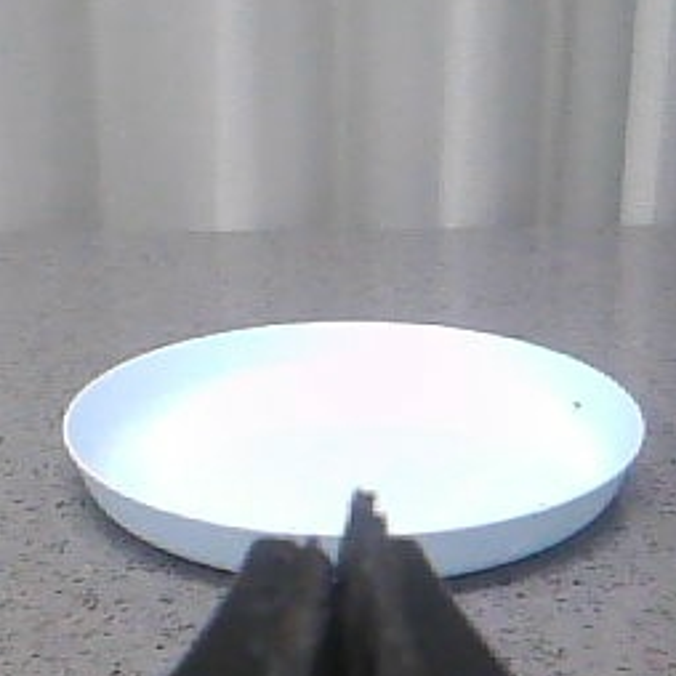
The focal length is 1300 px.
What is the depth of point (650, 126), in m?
0.759
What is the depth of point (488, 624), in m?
0.337
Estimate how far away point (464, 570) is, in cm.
35.6
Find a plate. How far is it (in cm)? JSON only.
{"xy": [488, 445], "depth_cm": 45.1}
